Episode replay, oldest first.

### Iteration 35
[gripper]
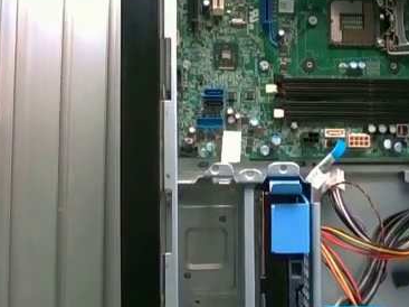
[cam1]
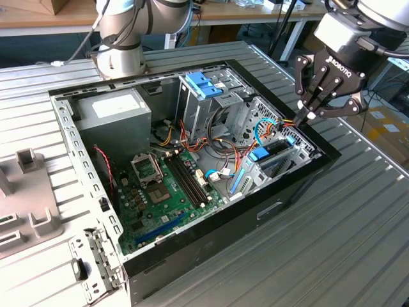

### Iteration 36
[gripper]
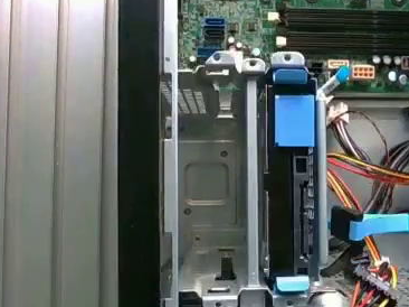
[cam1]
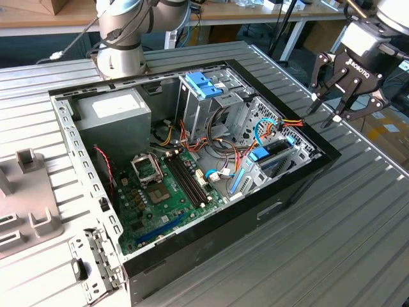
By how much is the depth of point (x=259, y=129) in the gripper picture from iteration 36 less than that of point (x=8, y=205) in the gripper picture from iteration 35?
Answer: 6.6 inches
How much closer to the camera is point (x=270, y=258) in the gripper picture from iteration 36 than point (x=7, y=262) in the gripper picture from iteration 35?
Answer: 6.8 inches
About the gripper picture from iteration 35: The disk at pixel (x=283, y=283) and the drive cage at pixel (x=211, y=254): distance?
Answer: approximately 6.2 inches
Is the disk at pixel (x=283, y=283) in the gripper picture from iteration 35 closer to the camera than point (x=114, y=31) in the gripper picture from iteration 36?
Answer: yes
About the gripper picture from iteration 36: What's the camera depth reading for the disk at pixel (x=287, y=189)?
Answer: approximately 8.8 inches
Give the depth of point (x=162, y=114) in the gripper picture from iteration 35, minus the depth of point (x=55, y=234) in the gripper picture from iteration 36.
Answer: -6.3 inches
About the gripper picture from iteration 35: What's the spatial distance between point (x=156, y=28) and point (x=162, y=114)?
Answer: approximately 1.6 inches
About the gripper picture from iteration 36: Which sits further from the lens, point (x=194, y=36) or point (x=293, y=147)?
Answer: point (x=194, y=36)
